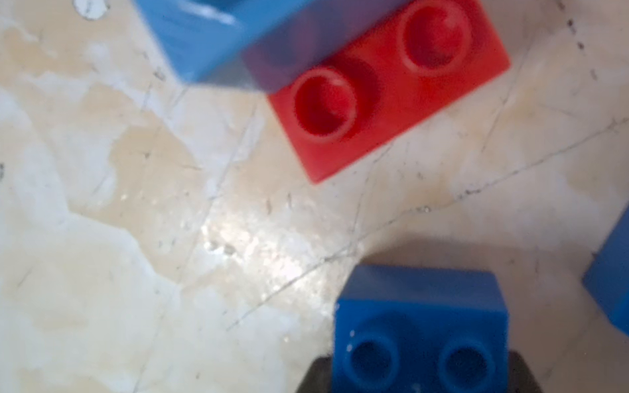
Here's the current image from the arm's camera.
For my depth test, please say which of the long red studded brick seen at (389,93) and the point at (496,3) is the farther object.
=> The point at (496,3).
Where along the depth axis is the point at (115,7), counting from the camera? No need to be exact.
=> ~11 centimeters.
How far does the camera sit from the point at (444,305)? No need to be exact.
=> ~8 centimeters.
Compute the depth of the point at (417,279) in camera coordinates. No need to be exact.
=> ~9 centimeters.
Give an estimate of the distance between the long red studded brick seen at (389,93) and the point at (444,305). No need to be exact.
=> ~4 centimeters.
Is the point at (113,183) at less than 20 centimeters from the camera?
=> Yes.
